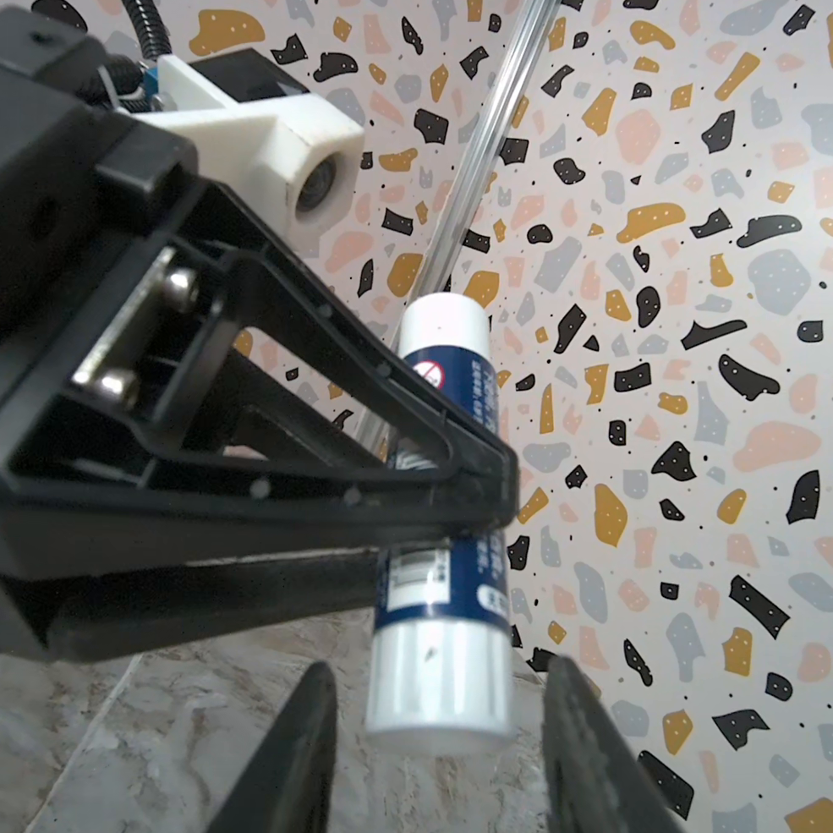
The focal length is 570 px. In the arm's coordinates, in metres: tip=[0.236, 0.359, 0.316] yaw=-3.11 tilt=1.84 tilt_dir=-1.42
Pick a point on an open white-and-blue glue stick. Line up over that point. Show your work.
Open white-and-blue glue stick: pixel (444, 652)
Going straight down, the gripper lands at: (435, 688)
Gap right in the image: about -0.001 m
Gap up in the image: about -0.001 m
Image right, in the arm's axes = (cos(yaw), sin(yaw)) = (cos(-3.11), sin(-3.11)) = (-1.000, -0.032)
Image up, in the arm's axes = (-sin(yaw), cos(yaw)) = (0.032, -1.000)
Move = gap right * image right + gap up * image up = -0.001 * (-1.000, -0.032) + (-0.001) * (0.032, -1.000) = (0.001, 0.001) m
Target = tip + move = (0.236, 0.359) + (0.001, 0.001) = (0.237, 0.360) m
Distance to move = sqrt(0.001^2 + 0.001^2) = 0.001 m
Lined up already (within 0.02 m)? 0.001 < 0.02, so yes
